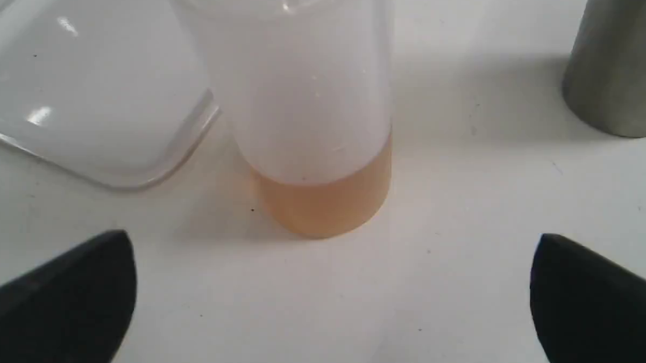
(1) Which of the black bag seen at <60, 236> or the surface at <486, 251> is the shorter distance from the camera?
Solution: I don't see any black bag in this image.
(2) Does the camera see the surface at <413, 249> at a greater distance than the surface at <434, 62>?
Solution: nope
